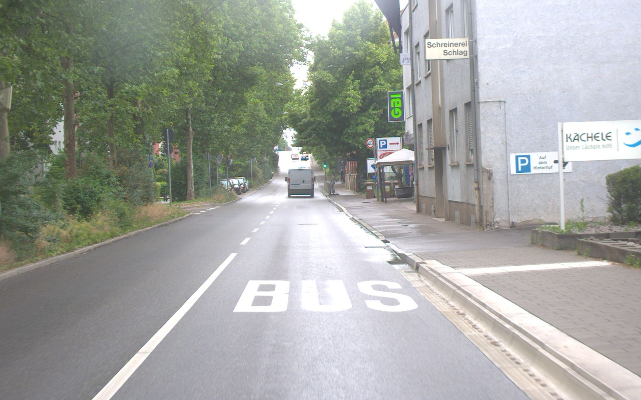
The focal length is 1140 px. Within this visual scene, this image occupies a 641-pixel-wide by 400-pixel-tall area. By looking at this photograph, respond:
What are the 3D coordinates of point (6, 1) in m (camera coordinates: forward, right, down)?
(23.31, -6.35, -3.93)

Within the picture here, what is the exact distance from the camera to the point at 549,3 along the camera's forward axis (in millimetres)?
27600

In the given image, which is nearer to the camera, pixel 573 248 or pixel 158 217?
pixel 573 248

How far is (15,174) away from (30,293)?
6.51 m

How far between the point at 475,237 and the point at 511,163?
3.27 metres

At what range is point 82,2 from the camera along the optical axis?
2596 cm

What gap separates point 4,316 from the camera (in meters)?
13.0

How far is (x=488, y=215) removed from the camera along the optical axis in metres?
28.1

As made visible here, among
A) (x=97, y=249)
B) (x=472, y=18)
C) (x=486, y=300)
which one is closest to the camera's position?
(x=486, y=300)

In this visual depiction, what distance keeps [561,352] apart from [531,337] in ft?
3.19

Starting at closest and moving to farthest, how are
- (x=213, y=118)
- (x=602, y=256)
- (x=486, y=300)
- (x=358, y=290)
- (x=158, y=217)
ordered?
(x=486, y=300)
(x=358, y=290)
(x=602, y=256)
(x=158, y=217)
(x=213, y=118)

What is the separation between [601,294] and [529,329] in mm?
2509

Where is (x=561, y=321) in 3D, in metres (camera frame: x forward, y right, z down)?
(10.41, 2.21, 1.14)

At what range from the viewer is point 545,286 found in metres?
13.5

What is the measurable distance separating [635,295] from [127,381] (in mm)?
5895

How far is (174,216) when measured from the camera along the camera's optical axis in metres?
40.0

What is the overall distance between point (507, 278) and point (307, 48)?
64.3m

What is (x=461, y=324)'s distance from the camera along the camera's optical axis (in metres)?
12.0

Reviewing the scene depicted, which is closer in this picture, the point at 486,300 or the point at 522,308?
the point at 522,308

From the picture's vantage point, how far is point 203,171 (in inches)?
2713

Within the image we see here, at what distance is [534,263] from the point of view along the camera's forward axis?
56.1 feet

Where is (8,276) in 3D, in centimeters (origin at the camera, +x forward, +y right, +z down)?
(1755, -476, 123)

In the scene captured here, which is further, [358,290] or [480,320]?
[358,290]
